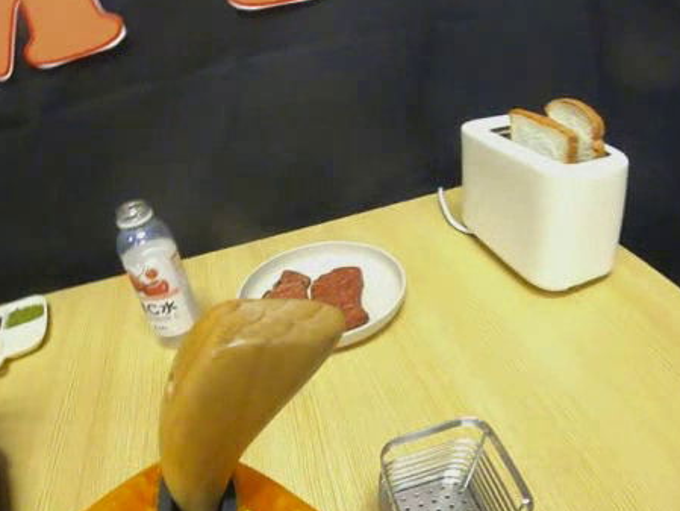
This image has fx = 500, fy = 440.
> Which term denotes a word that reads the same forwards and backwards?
Such a word is called a palindrome.
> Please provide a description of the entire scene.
A light wooden table stands before a dark backdrop and holds a white toaster with bread, a plate with two brown-red pieces resembling meat, a bottle, and a small metal wire basket. Part of a white dish containing something green is visible at the left edge. In the foreground, a tan, curved object rises above an orange surface.
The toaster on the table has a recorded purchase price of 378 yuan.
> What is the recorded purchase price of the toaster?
The recorded purchase price of the toaster is 378 yuan.
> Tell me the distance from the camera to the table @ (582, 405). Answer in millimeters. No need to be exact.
379
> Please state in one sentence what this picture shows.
The picture shows a light wooden table set with various food items and kitchen objects, viewed from a camera mounted near a gripper.
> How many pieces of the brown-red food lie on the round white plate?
There are two pieces on the plate.
